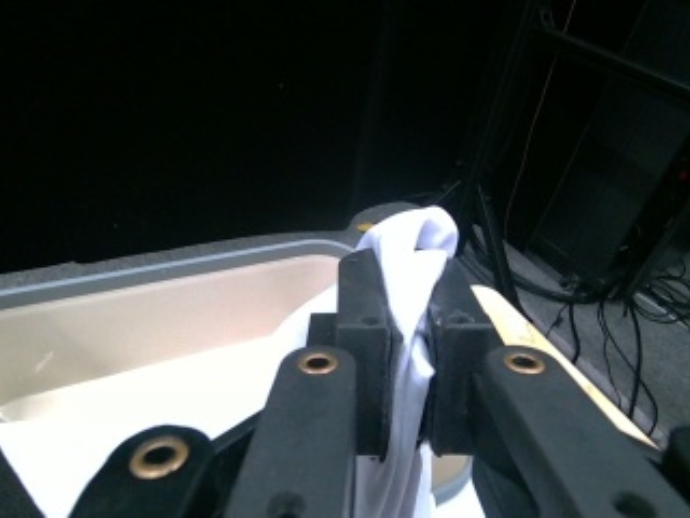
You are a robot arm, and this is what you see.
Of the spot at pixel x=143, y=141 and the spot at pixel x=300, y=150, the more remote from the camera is the spot at pixel x=300, y=150.
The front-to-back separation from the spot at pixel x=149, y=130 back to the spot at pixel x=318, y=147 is 21.0 centimetres.
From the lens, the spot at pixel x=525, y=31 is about 109.8 centimetres away.
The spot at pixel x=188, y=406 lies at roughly 32.3 centimetres from the camera.
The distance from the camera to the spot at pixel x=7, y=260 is 109.8 centimetres.
